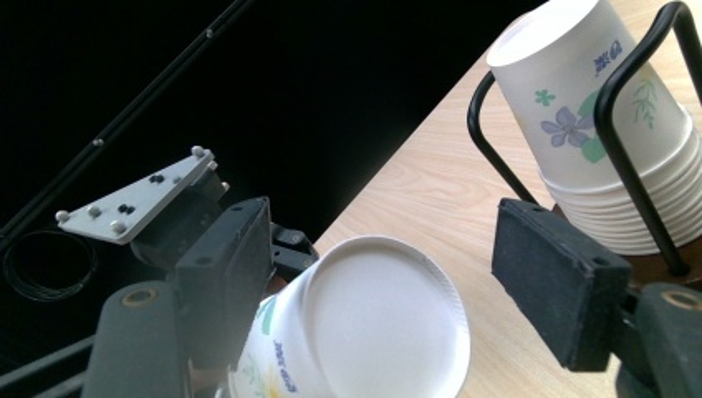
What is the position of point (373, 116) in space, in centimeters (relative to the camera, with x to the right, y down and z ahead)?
(7.3, -25.9, 114.4)

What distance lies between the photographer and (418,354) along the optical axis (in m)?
0.101

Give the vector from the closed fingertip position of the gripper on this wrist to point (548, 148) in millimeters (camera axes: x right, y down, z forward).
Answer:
(93, -32, 71)

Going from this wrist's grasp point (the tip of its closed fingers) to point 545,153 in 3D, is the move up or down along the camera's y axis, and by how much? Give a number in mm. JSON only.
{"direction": "up", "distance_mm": 30}

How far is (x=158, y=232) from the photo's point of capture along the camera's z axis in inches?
7.27

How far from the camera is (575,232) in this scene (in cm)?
7.9

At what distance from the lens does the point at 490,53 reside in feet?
0.622

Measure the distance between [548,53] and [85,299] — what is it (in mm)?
1256

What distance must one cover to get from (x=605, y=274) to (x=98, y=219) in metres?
0.214

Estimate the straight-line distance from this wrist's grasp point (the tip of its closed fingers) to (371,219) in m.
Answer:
0.367

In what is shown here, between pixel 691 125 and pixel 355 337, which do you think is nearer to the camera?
pixel 355 337

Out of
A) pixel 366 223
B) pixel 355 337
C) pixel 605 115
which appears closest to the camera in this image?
pixel 355 337

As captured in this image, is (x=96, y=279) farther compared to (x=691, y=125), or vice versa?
(x=96, y=279)

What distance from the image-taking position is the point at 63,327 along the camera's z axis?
102.4 cm

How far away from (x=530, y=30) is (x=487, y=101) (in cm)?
31.2

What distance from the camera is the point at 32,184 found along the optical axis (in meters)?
0.919

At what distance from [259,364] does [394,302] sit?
0.049 m

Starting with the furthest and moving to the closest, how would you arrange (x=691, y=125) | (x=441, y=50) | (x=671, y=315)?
1. (x=441, y=50)
2. (x=691, y=125)
3. (x=671, y=315)

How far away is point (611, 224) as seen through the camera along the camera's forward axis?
0.193 m

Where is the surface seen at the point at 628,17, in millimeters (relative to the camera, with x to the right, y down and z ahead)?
(299, -195, 385)

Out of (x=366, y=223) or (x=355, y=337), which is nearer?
(x=355, y=337)

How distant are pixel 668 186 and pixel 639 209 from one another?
25 millimetres

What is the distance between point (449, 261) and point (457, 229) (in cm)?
3.6

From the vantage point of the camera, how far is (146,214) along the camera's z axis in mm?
180

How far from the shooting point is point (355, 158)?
1164mm

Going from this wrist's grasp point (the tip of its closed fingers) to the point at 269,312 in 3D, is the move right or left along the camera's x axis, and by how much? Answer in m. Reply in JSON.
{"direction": "left", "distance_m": 0.036}

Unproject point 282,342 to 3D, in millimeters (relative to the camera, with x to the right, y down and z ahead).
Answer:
(-20, 41, 103)
